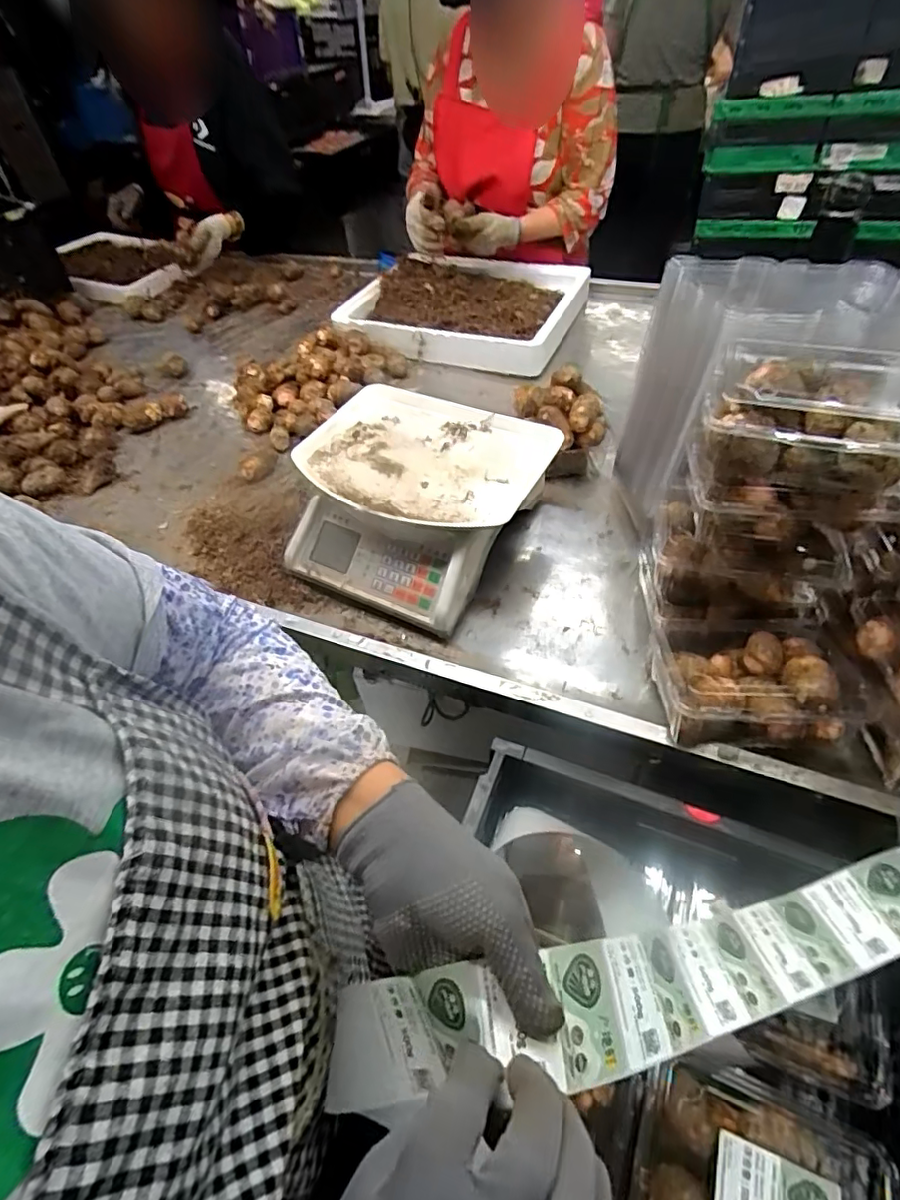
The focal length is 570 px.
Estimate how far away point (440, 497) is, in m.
0.668
